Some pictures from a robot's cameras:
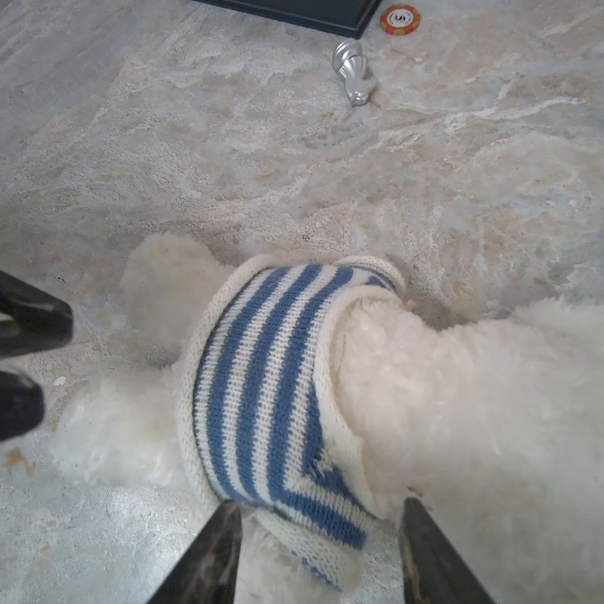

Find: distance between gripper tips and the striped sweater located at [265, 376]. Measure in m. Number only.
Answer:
0.059
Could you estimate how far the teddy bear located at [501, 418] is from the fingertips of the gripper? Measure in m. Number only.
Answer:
0.082
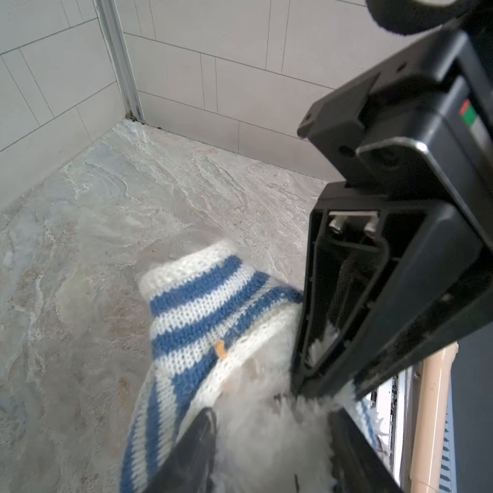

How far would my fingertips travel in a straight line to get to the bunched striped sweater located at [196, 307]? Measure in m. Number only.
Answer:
0.046
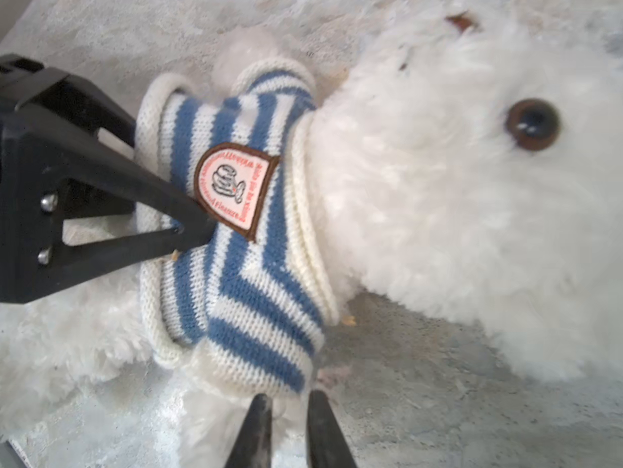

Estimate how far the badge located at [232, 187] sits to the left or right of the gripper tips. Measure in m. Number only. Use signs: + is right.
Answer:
-0.018
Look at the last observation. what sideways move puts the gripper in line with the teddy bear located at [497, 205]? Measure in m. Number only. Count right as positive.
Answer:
+0.069
